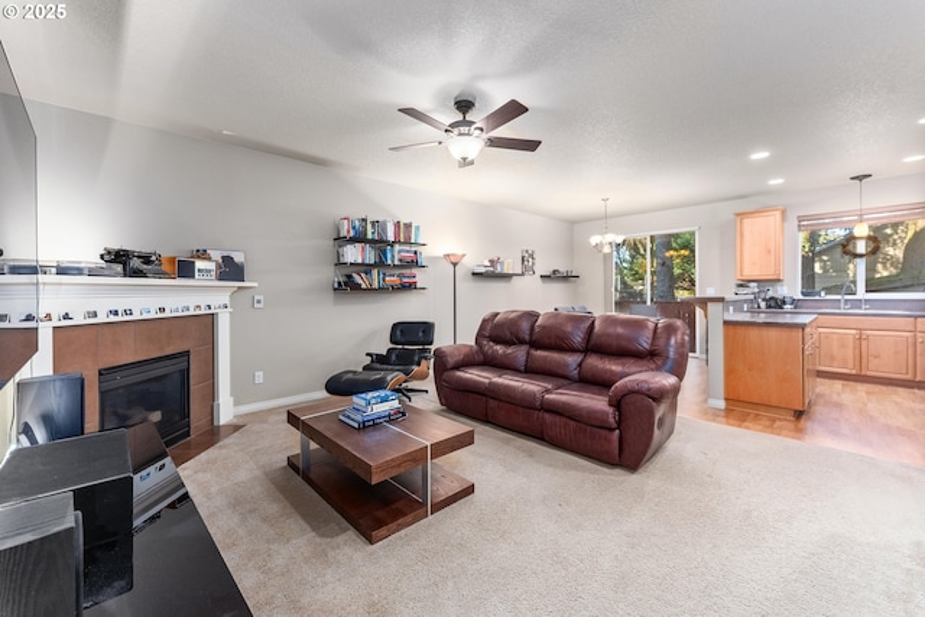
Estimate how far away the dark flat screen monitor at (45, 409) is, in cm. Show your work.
Edge pixels: (49, 375), (49, 442)
True size: about 25.2 cm
Size in the image = 442 - 375 = 67 px
Focal length: about 400 px
Distance = focal length * true size / size in the image = 400 * 25.2 / 67 = 150.4 cm
